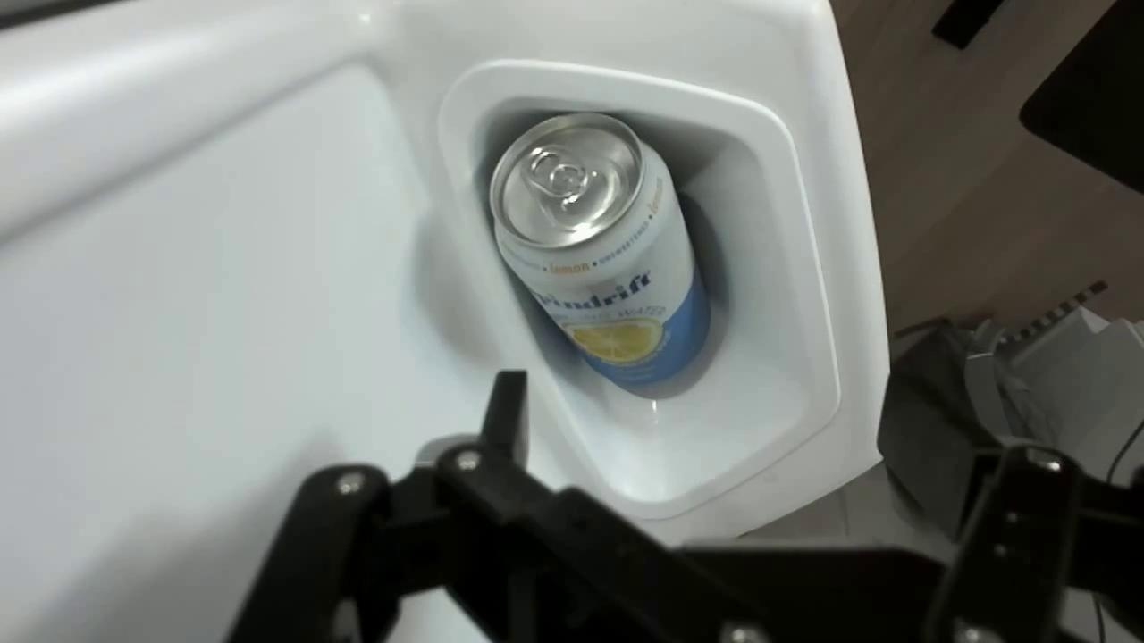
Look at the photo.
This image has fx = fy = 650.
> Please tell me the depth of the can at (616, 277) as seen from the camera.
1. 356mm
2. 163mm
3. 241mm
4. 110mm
3.
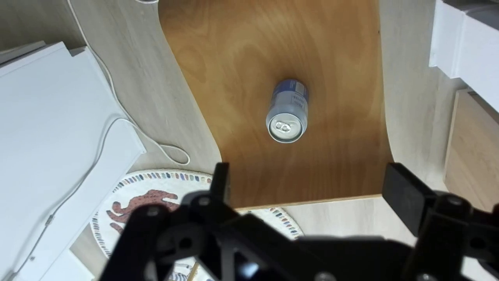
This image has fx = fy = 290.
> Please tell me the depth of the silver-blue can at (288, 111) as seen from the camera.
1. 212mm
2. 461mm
2.
